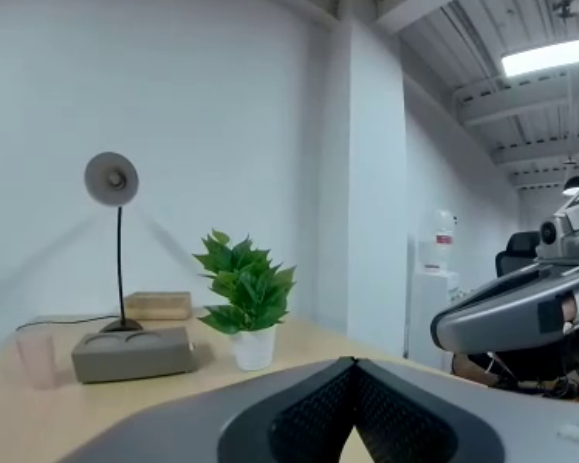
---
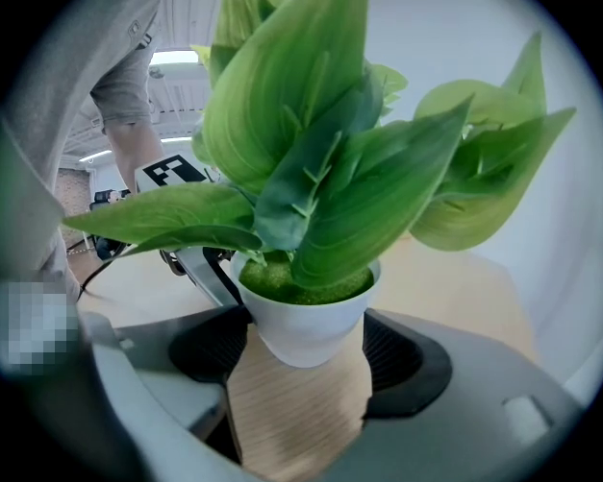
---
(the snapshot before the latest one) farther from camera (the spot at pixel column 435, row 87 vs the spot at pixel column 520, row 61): the spot at pixel column 435, row 87
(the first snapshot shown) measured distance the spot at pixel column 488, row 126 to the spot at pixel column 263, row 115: 350 cm
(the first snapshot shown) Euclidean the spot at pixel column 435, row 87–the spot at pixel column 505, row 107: 93 cm
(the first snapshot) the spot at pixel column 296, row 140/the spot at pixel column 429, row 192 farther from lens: the spot at pixel column 429, row 192
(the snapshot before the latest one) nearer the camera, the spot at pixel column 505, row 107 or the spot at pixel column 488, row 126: the spot at pixel column 505, row 107
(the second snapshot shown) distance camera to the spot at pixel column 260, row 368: 10 cm
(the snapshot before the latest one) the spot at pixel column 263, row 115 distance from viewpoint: 115 cm
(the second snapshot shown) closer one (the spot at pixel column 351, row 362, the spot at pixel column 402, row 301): the spot at pixel column 351, row 362
